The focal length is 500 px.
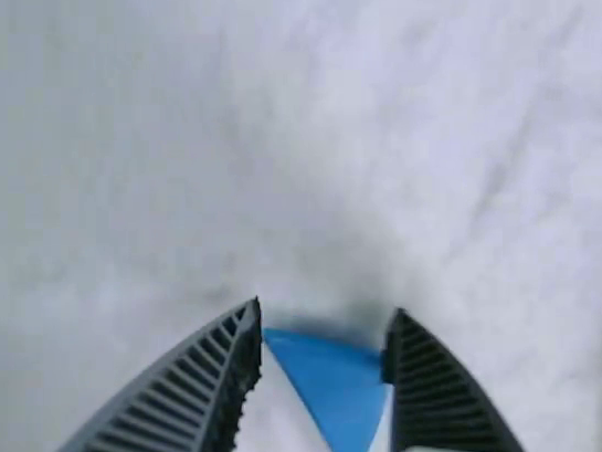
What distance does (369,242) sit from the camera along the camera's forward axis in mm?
119

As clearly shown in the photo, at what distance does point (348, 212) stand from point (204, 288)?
1.52 inches

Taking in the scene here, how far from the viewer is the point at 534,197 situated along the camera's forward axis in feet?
0.391

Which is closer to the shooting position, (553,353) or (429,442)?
(429,442)

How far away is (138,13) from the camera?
0.105 m

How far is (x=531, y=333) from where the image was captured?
127 millimetres

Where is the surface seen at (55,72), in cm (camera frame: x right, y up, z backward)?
(-5.3, 3.3, -10.6)

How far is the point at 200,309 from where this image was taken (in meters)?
0.121

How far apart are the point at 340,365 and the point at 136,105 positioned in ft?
0.252

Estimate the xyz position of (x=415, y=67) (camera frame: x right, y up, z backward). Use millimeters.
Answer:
(25, 34, -111)

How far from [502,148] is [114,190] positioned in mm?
88

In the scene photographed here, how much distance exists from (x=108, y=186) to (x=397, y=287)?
0.234ft

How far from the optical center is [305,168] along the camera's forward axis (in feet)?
0.375

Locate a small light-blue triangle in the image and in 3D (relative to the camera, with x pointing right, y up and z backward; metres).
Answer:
[335, 388], at (0.008, -0.040, -0.124)

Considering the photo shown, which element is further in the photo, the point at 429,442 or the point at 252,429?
the point at 252,429

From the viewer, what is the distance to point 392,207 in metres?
0.117

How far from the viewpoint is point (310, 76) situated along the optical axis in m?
0.110
